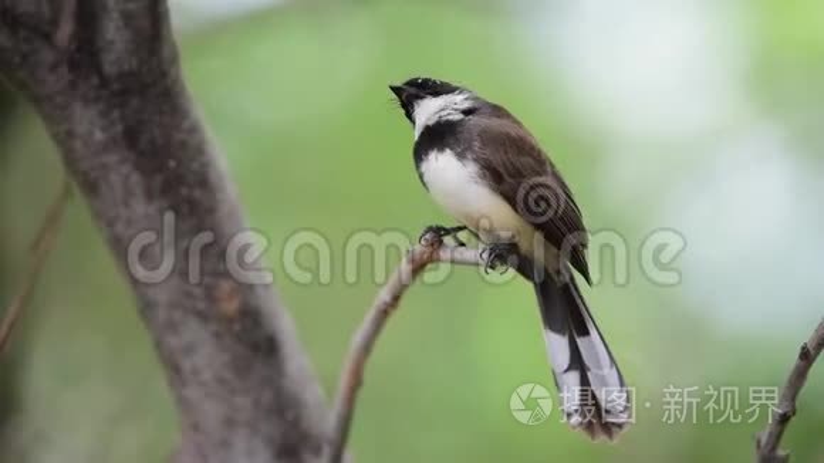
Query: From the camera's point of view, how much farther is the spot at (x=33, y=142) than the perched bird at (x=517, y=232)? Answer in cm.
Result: approx. 17.6 centimeters
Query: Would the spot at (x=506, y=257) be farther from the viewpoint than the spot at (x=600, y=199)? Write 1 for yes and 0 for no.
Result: 0
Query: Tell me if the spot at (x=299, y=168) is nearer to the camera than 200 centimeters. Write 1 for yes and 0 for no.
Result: 1
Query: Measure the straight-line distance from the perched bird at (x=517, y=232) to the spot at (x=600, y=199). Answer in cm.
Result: approx. 14.6 centimeters
